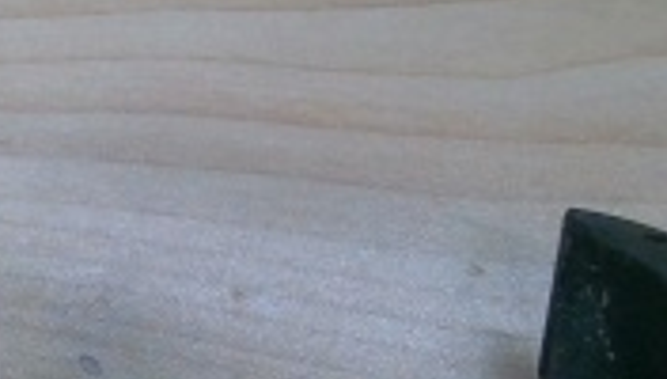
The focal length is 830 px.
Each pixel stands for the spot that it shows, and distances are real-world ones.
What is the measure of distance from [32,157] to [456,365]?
0.071 metres

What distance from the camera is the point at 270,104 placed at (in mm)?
133

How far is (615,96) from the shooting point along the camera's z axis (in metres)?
0.137

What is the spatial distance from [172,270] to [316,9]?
0.054m

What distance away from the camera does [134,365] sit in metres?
0.109

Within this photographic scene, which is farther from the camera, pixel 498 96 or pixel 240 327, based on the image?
pixel 498 96

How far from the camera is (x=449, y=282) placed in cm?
11.8

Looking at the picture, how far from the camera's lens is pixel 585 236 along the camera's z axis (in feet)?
0.293

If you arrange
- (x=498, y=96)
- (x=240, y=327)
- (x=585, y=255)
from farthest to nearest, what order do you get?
(x=498, y=96) > (x=240, y=327) > (x=585, y=255)

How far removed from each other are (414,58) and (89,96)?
0.176 ft

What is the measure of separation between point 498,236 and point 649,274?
0.042 metres

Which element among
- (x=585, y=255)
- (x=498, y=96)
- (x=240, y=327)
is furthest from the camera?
(x=498, y=96)

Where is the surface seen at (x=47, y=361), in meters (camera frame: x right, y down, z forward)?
(-0.039, 0.024, 0.108)

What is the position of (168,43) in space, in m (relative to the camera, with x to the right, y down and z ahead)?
(-0.028, -0.025, 0.139)

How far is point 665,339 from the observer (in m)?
0.079

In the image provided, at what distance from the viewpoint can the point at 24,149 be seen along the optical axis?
12.6 cm

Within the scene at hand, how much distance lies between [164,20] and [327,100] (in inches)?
1.28

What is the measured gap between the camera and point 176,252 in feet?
0.388

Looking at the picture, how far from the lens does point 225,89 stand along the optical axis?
0.439 feet

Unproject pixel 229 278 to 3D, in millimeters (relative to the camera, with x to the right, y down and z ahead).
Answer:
(-15, 13, 116)

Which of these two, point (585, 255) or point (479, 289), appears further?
point (479, 289)

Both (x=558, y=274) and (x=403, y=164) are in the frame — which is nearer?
(x=558, y=274)

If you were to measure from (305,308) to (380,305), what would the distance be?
1.0 centimetres
